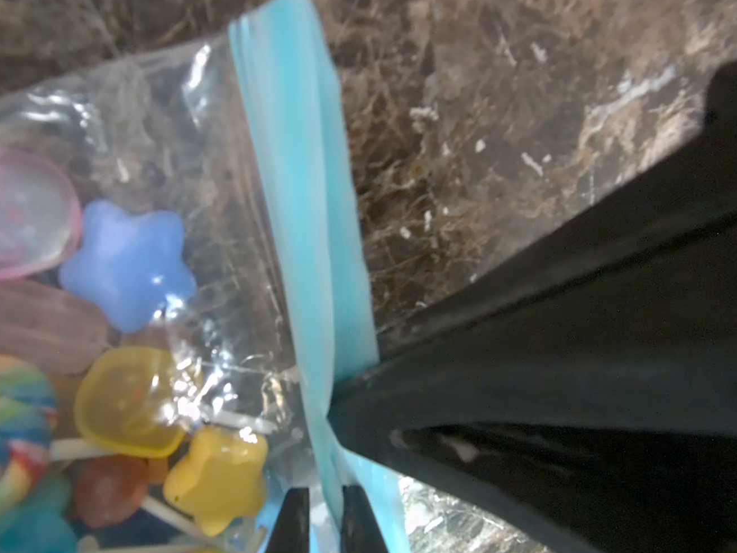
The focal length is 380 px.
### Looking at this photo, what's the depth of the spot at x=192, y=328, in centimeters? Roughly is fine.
8 centimeters

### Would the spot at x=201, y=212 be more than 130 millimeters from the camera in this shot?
No

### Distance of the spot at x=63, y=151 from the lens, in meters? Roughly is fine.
0.07 meters

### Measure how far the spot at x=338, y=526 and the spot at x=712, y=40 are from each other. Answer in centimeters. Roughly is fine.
19 centimeters

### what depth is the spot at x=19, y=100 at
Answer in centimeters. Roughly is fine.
6 centimeters

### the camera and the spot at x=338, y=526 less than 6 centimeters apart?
No

